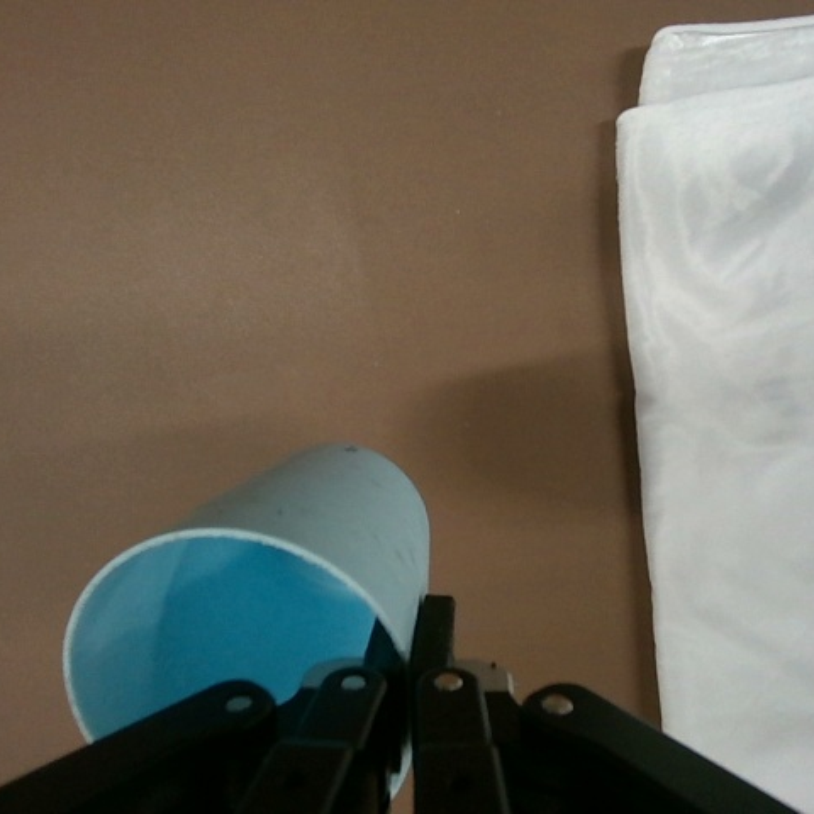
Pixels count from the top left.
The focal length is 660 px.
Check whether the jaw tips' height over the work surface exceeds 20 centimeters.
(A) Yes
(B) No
B
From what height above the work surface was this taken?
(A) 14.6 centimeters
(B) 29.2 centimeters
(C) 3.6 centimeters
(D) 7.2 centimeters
B
